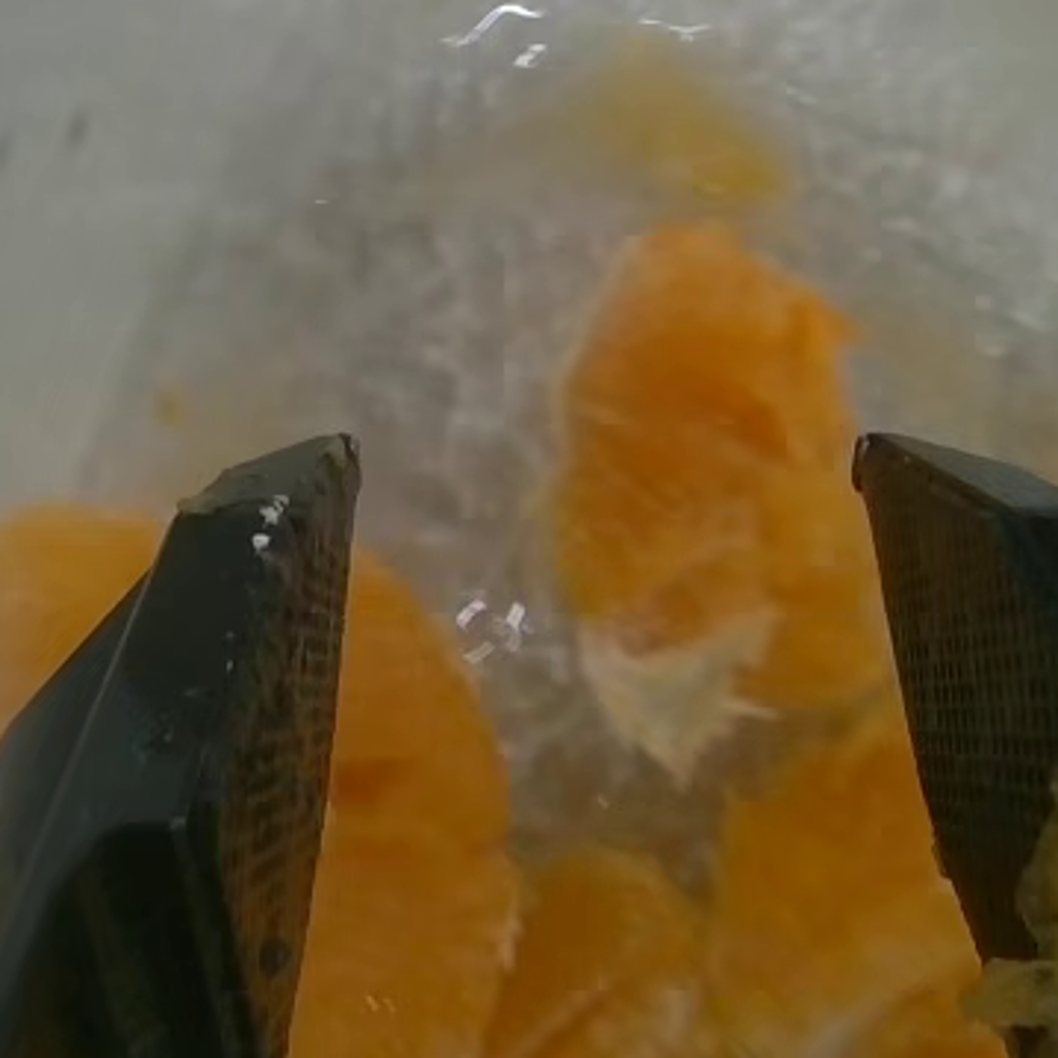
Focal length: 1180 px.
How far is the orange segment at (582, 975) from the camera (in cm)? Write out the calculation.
True span ≈ 1.6 cm
Opposite edges: (518, 960), (696, 1002)
Span in the image = √((696 - 518)² + (1002 - 960)²) = 183 px
Distance from the camera = focal length × true span / span in the image = 1180 × 1.6 / 183 = 10.3 cm
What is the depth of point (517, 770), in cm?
11.0
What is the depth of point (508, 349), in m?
0.137
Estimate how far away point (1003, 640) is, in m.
0.077
